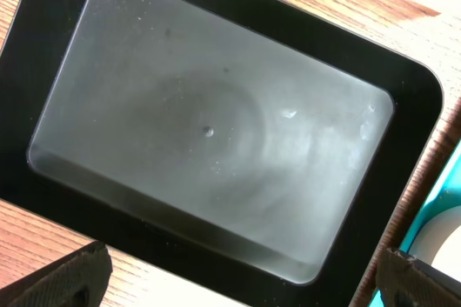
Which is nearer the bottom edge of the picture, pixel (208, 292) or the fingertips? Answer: Pixel (208, 292) is closer to the bottom edge than the fingertips.
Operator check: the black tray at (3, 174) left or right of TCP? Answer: Left, that's it.
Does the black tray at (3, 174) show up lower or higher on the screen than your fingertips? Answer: In the photo, the black tray at (3, 174) appears higher than the fingertips.
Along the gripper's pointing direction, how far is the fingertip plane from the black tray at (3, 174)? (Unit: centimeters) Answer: About 10.4 centimeters along the axis.
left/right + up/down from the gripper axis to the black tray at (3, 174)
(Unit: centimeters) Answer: It's 17.3 centimeters to the left and 2.7 centimeters down.
